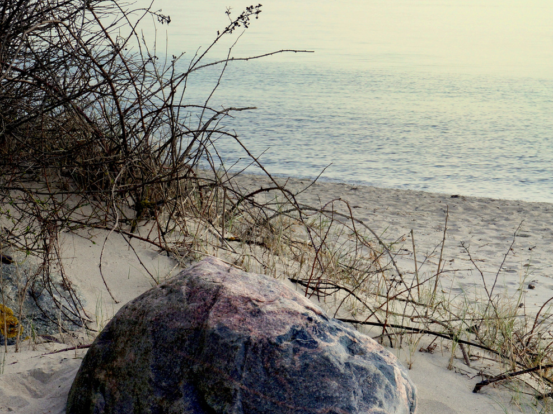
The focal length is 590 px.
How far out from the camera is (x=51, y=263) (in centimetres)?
384

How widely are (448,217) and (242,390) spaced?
7197 mm

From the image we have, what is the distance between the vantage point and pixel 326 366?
2.08m

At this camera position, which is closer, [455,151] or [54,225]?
[54,225]

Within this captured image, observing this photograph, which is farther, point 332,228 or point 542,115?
point 542,115

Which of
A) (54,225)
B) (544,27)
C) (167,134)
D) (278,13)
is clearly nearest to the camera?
(54,225)

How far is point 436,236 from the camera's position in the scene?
24.8 feet

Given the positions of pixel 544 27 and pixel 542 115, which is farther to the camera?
pixel 544 27

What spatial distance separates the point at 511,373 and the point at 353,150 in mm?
10318

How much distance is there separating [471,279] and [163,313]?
4.25m

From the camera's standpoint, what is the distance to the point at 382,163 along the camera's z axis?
12.4 m

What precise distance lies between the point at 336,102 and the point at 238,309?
1610 centimetres

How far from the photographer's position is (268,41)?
96.0 feet

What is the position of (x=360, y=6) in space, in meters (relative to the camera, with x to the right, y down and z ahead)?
(10.25, -24.58, 71.97)

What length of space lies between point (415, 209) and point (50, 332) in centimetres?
657

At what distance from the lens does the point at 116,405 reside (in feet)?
7.21

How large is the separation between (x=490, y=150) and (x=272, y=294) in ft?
39.4

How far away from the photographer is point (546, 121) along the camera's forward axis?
15539 mm

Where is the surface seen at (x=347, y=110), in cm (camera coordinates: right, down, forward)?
(202, -276, 1681)

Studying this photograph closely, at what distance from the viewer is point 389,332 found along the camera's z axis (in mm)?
3745

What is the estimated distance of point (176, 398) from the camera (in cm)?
206

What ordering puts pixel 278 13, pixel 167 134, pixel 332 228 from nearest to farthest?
pixel 167 134 < pixel 332 228 < pixel 278 13

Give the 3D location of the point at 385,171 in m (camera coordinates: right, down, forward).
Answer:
(2.18, -0.71, 11.81)
